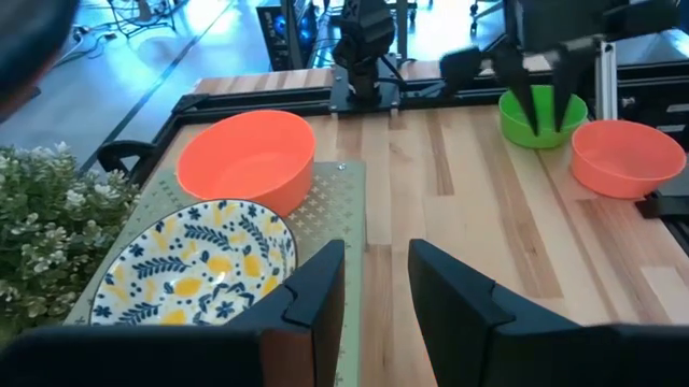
From the middle of the image, which direction, right or left, should a sideways sweep go so that it meets the patterned bowl seen at <209, 259> on its way to the border?
Left.
If I flick the patterned bowl seen at <209, 259> sideways toward whichever left-or-right border of the image is farthest, does it go right or left?
Right.
